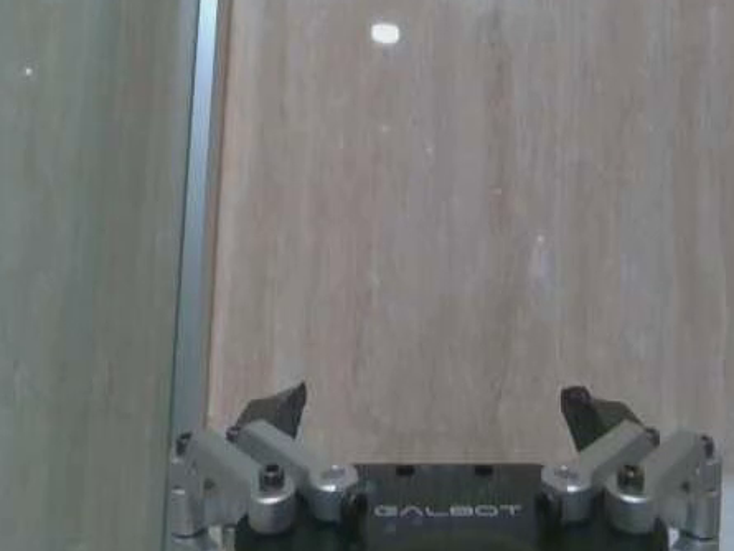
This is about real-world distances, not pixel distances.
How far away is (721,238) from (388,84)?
0.400 m

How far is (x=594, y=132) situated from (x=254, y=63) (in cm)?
38.8

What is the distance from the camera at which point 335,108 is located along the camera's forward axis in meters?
0.586

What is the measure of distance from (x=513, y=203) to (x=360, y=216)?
17.1 centimetres

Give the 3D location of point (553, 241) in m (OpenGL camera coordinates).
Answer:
(0.211, 0.029, -0.588)

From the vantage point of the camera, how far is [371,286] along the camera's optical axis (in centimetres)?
57.2

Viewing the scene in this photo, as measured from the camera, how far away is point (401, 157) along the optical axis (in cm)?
57.9

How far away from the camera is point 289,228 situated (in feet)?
1.880

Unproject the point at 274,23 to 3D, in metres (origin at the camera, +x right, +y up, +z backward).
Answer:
(-0.105, 0.213, -0.597)

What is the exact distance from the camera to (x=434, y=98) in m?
0.586

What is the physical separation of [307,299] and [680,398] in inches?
16.26

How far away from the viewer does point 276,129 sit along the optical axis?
585mm

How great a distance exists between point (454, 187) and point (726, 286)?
1.047ft

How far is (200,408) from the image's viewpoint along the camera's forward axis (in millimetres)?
541

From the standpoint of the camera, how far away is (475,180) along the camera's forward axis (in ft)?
1.905

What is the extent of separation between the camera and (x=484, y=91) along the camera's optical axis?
1.923 feet

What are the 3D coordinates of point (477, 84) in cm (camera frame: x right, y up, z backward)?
(12.4, 16.2, -58.7)

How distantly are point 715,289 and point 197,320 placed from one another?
1.826 ft
